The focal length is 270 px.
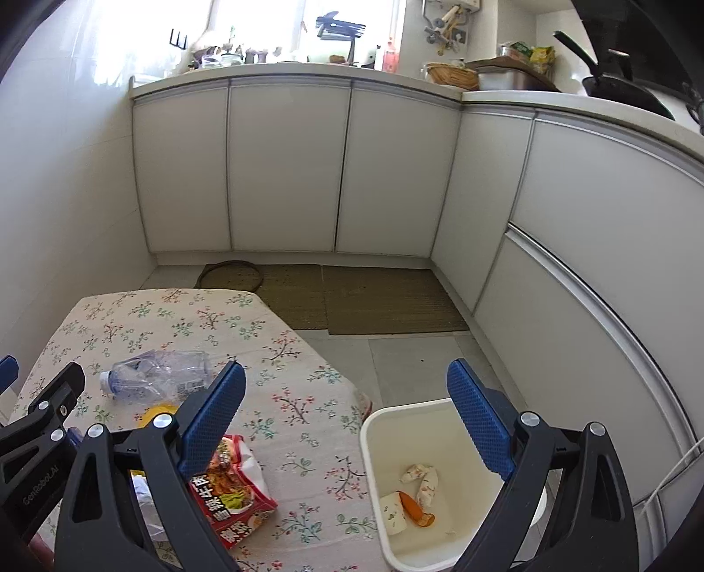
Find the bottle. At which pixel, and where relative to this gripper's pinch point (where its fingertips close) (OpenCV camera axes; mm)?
[159,374], offset (-246, 72, 151)

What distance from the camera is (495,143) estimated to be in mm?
612

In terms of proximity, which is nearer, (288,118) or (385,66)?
(288,118)

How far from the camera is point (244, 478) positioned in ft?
0.601

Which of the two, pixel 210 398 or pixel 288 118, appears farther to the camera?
pixel 288 118

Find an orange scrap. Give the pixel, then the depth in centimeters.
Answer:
[416,511], 37.5 centimeters

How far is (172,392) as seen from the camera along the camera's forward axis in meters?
0.274

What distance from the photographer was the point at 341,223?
0.968 m

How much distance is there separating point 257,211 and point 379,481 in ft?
2.900

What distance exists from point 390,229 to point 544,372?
2.395 ft

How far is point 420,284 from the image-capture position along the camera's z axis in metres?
1.062

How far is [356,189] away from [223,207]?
1.563ft

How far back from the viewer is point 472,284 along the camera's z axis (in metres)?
0.791

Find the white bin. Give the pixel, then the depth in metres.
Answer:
[440,484], 0.417 metres

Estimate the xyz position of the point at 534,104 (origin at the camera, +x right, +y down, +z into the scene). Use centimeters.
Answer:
(44.9, -44.4, 41.0)

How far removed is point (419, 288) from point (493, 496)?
2.706ft

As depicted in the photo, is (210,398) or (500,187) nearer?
(210,398)

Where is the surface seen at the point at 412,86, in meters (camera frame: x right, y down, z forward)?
(0.215, -0.667, 0.679)

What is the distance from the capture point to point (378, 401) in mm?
620

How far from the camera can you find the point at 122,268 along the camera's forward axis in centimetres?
72.5
